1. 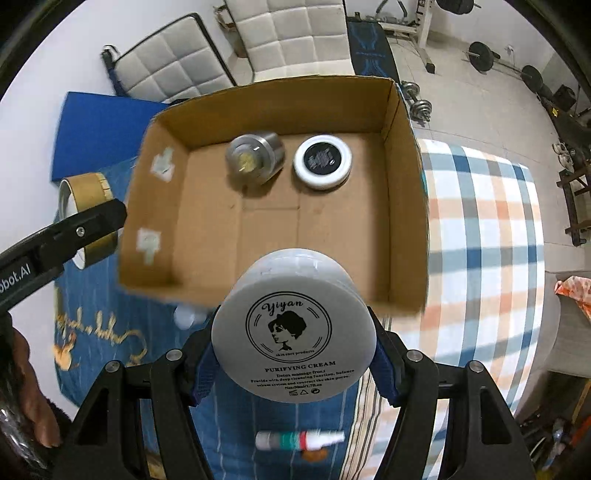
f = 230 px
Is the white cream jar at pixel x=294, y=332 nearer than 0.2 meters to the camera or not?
Yes.
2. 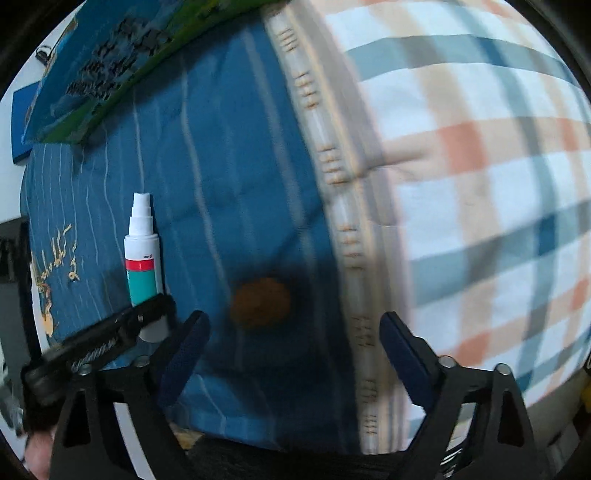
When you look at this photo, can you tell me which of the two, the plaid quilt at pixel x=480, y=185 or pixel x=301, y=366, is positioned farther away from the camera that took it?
Pixel x=301, y=366.
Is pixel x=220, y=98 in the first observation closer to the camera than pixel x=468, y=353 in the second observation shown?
No.
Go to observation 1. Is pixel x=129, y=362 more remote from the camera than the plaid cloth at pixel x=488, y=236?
Yes.
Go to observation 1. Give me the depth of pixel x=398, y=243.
Approximately 0.23 meters.
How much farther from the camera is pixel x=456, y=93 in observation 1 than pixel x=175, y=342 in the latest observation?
0.84 meters.
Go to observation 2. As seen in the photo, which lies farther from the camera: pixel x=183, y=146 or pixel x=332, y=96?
Pixel x=183, y=146.
